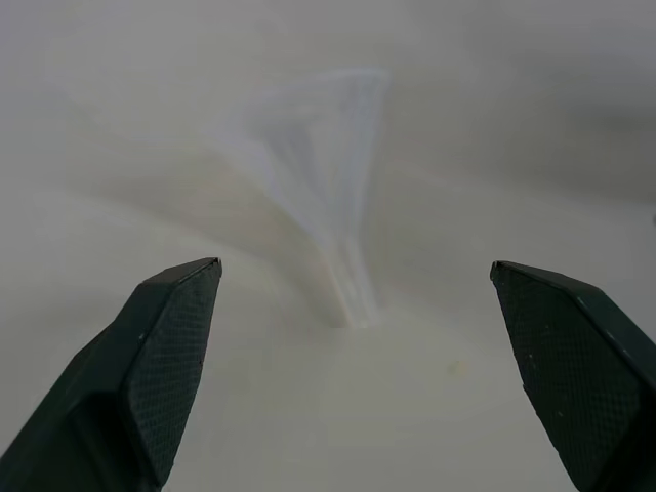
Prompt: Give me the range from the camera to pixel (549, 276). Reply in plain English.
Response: I'd estimate 0.080 meters.

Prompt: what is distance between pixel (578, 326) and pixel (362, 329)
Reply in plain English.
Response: Roughly 0.075 meters.

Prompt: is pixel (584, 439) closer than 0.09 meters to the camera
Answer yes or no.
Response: yes

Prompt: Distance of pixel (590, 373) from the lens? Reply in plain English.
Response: Looks like 0.064 meters.

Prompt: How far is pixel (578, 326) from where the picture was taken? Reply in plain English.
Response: 0.067 meters.

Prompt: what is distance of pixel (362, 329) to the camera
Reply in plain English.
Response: Around 0.134 meters.

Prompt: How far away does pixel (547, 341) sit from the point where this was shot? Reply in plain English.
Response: Roughly 0.075 meters.

